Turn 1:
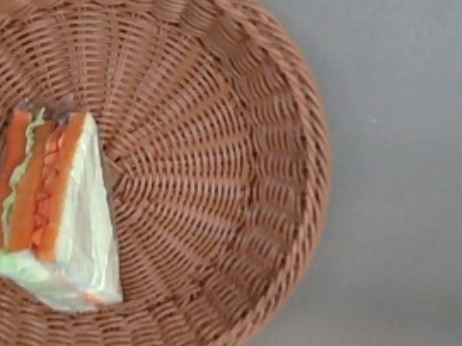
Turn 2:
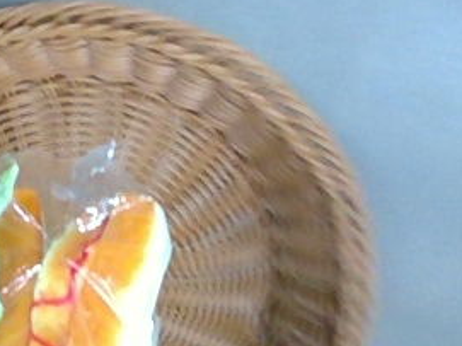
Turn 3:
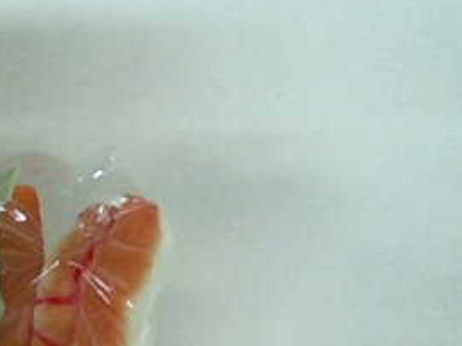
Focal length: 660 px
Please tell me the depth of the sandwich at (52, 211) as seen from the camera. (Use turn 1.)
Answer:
Around 0.337 m.
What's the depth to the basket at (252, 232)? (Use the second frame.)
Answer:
I'd estimate 0.359 m.
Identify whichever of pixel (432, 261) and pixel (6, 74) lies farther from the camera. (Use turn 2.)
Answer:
Looks like pixel (432, 261).
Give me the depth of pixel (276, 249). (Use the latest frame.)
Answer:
Close to 0.243 m.
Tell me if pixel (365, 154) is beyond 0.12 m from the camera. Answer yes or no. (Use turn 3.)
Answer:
yes
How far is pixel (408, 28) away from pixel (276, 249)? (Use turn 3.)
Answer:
About 0.086 m apart.
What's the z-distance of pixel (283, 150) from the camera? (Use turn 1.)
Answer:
It's about 0.436 m away.
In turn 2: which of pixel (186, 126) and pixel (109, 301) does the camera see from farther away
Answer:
It's pixel (186, 126).
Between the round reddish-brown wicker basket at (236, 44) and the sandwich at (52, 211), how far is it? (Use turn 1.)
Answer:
About 0.156 m, straight-line.
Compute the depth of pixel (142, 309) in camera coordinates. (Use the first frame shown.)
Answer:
It's 0.468 m away.
